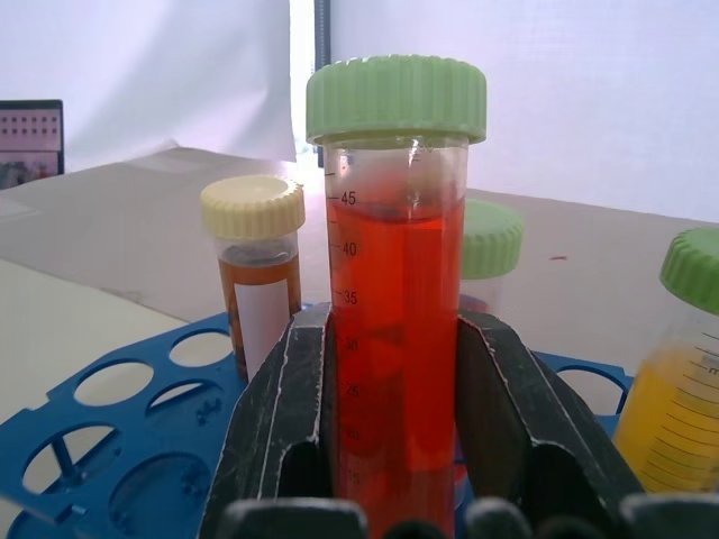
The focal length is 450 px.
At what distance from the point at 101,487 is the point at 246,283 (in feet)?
0.243

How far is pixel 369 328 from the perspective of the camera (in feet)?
0.263

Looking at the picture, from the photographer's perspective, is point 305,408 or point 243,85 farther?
point 243,85

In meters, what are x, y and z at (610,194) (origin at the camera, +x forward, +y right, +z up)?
(0.629, 0.367, 0.106)

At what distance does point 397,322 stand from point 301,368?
20mm

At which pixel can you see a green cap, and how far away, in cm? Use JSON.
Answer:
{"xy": [397, 101], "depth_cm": 6.8}

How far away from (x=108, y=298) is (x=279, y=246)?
0.757ft

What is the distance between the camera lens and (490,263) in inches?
4.82

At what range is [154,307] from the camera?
310 millimetres

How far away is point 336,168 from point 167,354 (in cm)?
14.4

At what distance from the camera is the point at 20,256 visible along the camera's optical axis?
38.7cm

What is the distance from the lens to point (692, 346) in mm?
115

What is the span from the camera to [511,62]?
0.638 m

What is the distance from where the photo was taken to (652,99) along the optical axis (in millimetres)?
559

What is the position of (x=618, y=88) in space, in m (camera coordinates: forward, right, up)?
(0.575, 0.347, 0.237)

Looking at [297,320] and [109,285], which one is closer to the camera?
[297,320]

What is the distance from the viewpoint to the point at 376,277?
78 millimetres

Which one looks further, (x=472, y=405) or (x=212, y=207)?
(x=212, y=207)
